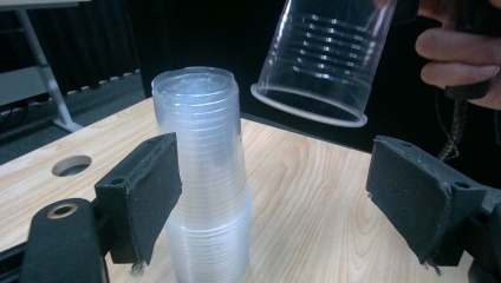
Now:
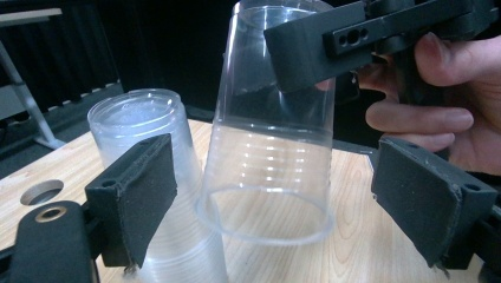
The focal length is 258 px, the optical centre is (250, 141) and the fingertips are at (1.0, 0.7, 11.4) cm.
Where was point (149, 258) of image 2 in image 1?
[182, 226]
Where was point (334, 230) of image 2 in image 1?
[354, 226]
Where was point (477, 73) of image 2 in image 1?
out of view
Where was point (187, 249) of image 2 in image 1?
[220, 223]
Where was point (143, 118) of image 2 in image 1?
[202, 91]
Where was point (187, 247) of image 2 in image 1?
[220, 221]
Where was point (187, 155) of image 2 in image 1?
[234, 133]
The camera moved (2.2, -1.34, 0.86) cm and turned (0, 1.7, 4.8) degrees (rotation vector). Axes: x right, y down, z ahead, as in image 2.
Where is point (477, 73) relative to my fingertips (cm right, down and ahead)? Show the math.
Same point in image 1: out of view, so can't triangulate
Depth ≈ 11.8 cm
Right of the camera = (x − centre x) × depth / focal length = (477 − 250) × 11.8 / 258 = 10.4 cm
Down from the camera = (y − centre y) × depth / focal length = (73 − 141) × 11.8 / 258 = -3.1 cm
Offset = (right, down, depth) − fingertips = (10.4, -3.1, 11.8) − (1.0, 0.7, 11.4) = (9.4, -3.8, 0.4) cm
Between the fingers? no
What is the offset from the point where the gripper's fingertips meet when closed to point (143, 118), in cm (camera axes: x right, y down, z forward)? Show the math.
Same point in image 1: (202, 91)
Lens distortion: small
Without the rotation = (202, 91) rotated by (0, -1.7, -4.8) degrees = (190, 95)
Parallax in x = 190 − 143 = 47 px
Pixels from centre = 190 − 250 = -60 px
Depth = (focal length × move right − pixels from centre × move ahead) / parallax = (258 × 2.2 − (-60) × 0.86) / 47 = (567.6 − (-51.6)) / 47 = 619.2 / 47 = 13.2 cm
Right of the camera = (x − centre x) × depth / focal length = (143 − 250) × 13.2 / 258 = -5.5 cm
Down from the camera = (y − centre y) × depth / focal length = (118 − 141) × 13.2 / 258 = -1.2 cm
Offset = (right, down, depth) − fingertips = (-5.5, -1.2, 13.2) − (1.0, 0.7, 11.4) = (-6.5, -1.9, 1.8) cm
Between the fingers? no
